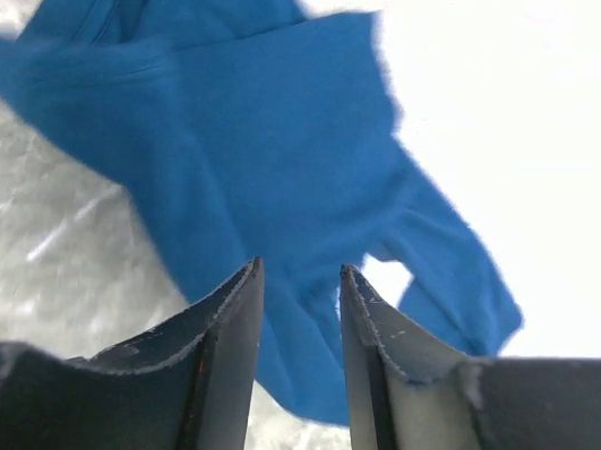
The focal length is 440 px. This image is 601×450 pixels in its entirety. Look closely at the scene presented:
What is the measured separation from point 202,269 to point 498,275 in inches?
15.20

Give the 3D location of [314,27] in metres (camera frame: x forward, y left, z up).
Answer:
(0.308, -0.010, 0.139)

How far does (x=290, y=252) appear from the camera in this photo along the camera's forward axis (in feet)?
1.068

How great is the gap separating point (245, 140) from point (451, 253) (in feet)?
0.878

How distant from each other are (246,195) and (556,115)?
0.489 meters

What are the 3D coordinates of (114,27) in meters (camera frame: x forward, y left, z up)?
(0.234, 0.098, 0.104)

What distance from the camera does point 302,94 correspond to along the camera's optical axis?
12.28 inches

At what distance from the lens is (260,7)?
0.918ft

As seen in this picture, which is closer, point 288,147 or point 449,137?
point 288,147

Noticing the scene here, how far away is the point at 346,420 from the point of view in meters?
0.403

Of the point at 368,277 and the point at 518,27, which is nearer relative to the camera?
the point at 368,277

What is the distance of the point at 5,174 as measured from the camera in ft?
0.718

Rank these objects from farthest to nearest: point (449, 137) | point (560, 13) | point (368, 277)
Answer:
1. point (560, 13)
2. point (449, 137)
3. point (368, 277)

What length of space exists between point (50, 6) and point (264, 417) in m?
0.310

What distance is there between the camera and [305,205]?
32.4 centimetres

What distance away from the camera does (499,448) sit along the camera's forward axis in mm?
31

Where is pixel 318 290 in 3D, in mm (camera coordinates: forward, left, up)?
(348, -15, -51)

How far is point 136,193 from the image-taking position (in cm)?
25.3

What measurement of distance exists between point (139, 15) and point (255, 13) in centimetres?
7.3

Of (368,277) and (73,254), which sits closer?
(73,254)

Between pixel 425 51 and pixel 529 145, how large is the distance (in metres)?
0.244

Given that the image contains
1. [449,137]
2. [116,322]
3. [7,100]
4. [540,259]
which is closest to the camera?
[7,100]

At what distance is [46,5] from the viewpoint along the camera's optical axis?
8.46 inches
